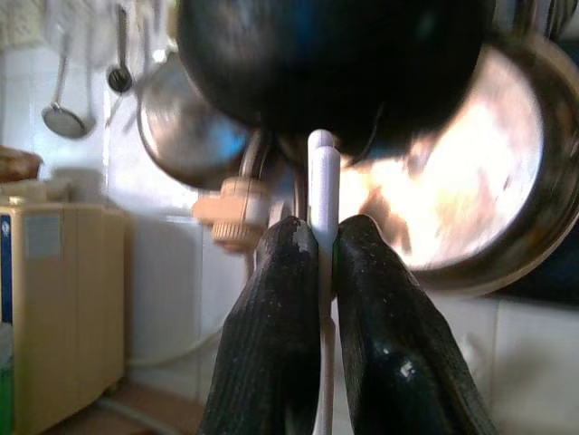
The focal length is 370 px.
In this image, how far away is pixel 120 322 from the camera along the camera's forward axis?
53.3cm

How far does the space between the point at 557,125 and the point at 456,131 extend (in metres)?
0.077

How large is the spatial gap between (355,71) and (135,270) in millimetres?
455

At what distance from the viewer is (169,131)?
0.392 meters

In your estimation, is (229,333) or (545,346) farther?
(545,346)

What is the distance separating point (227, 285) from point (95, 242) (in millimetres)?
184

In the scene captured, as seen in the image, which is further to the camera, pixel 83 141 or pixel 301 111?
pixel 83 141

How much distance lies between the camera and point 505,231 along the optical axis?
0.986 feet

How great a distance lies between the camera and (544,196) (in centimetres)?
29.8

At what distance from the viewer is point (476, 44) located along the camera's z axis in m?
0.305

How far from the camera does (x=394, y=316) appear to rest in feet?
0.203

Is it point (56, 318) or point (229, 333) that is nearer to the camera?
point (229, 333)

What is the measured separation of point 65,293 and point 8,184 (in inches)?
7.14

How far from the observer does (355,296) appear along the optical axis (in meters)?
0.069

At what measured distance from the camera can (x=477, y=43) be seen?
305 millimetres

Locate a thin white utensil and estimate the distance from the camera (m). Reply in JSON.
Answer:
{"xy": [323, 180], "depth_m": 0.090}

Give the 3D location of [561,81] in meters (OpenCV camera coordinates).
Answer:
(0.233, -0.111, 0.309)

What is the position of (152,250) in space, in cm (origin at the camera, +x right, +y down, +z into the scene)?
(-20.8, 6.0, 55.5)
